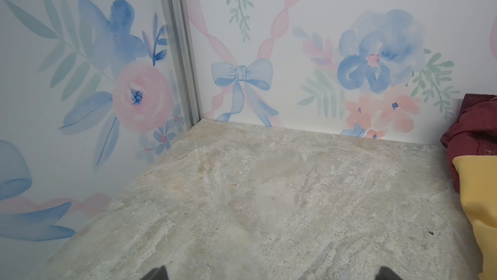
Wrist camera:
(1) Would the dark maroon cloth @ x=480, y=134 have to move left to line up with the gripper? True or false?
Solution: True
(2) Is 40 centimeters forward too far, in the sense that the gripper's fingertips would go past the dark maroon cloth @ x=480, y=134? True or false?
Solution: True
